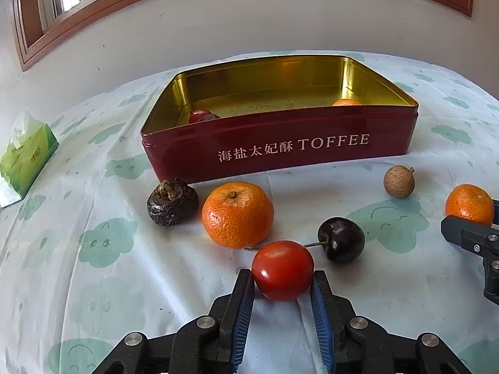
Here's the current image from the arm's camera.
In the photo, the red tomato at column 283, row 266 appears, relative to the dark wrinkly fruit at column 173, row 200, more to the right.
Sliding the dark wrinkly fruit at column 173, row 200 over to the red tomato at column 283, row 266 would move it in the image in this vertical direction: down.
